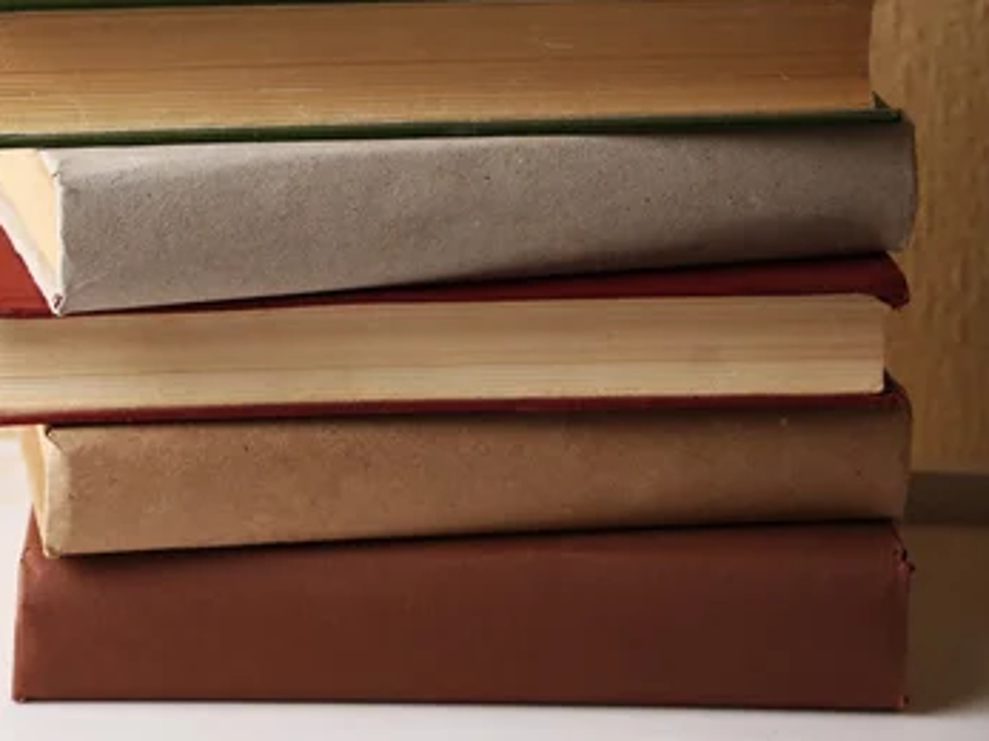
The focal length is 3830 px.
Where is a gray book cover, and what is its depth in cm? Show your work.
Pixel: (437, 212)
Edges: (1, 220), (907, 186)
Apparent span = √((907 − 1)² + (220 − 186)²) = 907 px
Actual span ≈ 20.1 cm
Depth = focal length × actual span / apparent span = 3830 × 20.1 / 907 = 84.9 cm
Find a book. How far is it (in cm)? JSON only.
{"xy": [414, 343], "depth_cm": 86.0}
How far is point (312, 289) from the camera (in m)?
0.85
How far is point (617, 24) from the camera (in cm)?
85.0
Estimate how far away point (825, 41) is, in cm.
85.7
